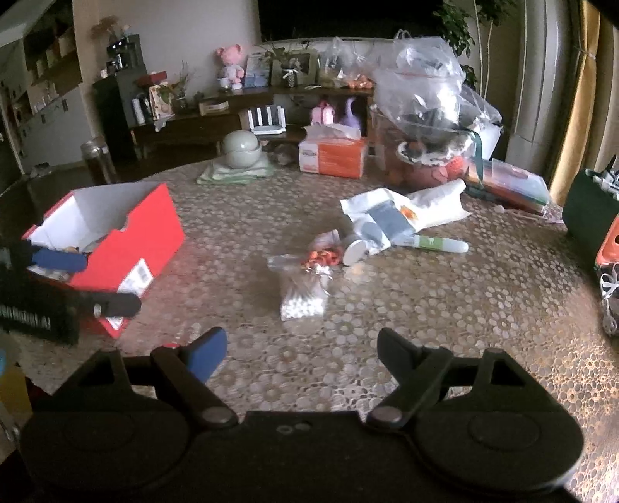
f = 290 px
point [449, 342] distance from viewpoint:
28.0 centimeters
Euclidean point [537, 228]–point [425, 235]:
28.2 centimeters
depth at point [425, 235]:
38.8 centimeters
point [537, 228] camera distance:
42.0 centimeters
farther one between point [305, 215] and point [64, 317]:
Point [305, 215]
viewer distance to point [91, 388]:
5.5 centimeters
measured depth of point [447, 36]:
106.1 centimeters
